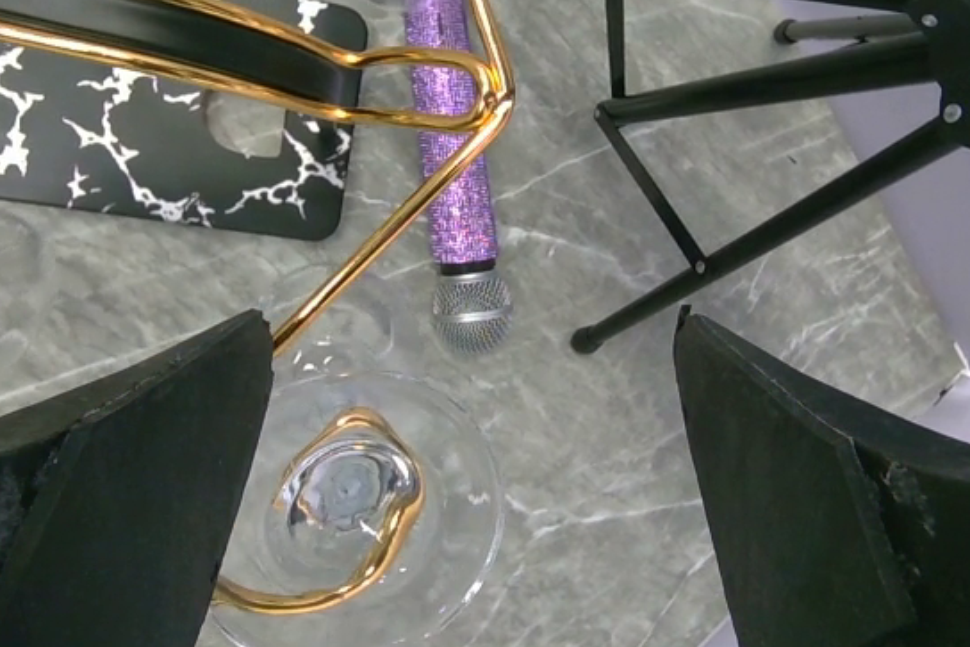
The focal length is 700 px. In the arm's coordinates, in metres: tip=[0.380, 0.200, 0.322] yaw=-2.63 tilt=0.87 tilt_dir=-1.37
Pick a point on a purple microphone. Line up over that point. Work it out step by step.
Purple microphone: pixel (473, 296)
Where the gripper would land: (331, 239)
Offset right in the picture ≈ 0.080 m
Offset up in the picture ≈ -0.033 m
Picture right, in the arm's axes = (cos(yaw), sin(yaw)) = (cos(-2.63), sin(-2.63)) = (-0.872, -0.490)
Picture up, in the arm's axes = (-sin(yaw), cos(yaw)) = (0.490, -0.872)
Move = offset right * picture right + offset up * picture up = 0.080 * (-0.872, -0.490) + (-0.033) * (0.490, -0.872) = (-0.086, -0.010) m
New position = tip + move = (0.380, 0.200) + (-0.086, -0.010) = (0.294, 0.190) m
Length of the move = sqrt((-0.086)^2 + (-0.010)^2) = 0.087 m
Lined up to begin with (within 0.02 m)? 0.087 >= 0.02, so no
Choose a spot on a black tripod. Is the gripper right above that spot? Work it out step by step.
Black tripod: pixel (969, 24)
Where the gripper would land: (331, 239)
Offset right in the picture ≈ 0.163 m
Offset up in the picture ≈ 0.079 m
Picture right, in the arm's axes = (cos(yaw), sin(yaw)) = (cos(-2.63), sin(-2.63)) = (-0.872, -0.490)
Picture up, in the arm's axes = (-sin(yaw), cos(yaw)) = (0.490, -0.872)
Move = offset right * picture right + offset up * picture up = 0.163 * (-0.872, -0.490) + 0.079 * (0.490, -0.872) = (-0.103, -0.149) m
New position = tip + move = (0.380, 0.200) + (-0.103, -0.149) = (0.277, 0.051) m
Length of the move = sqrt((-0.103)^2 + (-0.149)^2) = 0.181 m
Lined up (within 0.02 m)? 0.181 >= 0.02, so no
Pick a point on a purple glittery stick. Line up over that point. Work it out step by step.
Purple glittery stick: pixel (460, 220)
Where the gripper would land: (331, 239)
Offset right in the picture ≈ 0.074 m
Offset up in the picture ≈ 0.013 m
Picture right, in the arm's axes = (cos(yaw), sin(yaw)) = (cos(-2.63), sin(-2.63)) = (-0.872, -0.490)
Picture up, in the arm's axes = (-sin(yaw), cos(yaw)) = (0.490, -0.872)
Move = offset right * picture right + offset up * picture up = 0.074 * (-0.872, -0.490) + 0.013 * (0.490, -0.872) = (-0.058, -0.048) m
New position = tip + move = (0.380, 0.200) + (-0.058, -0.048) = (0.322, 0.152) m
Length of the move = sqrt((-0.058)^2 + (-0.048)^2) = 0.075 m
Lined up to begin with (within 0.02 m)? 0.075 >= 0.02, so no
